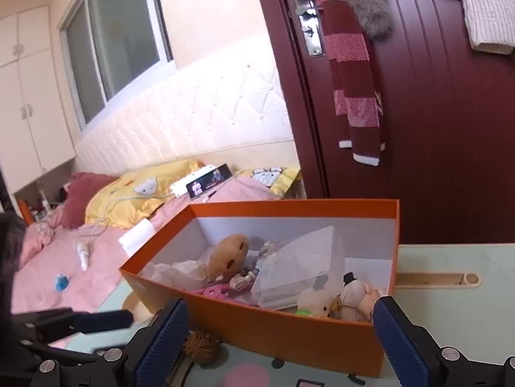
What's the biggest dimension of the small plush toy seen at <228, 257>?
5 cm
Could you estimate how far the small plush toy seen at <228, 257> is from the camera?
25 cm
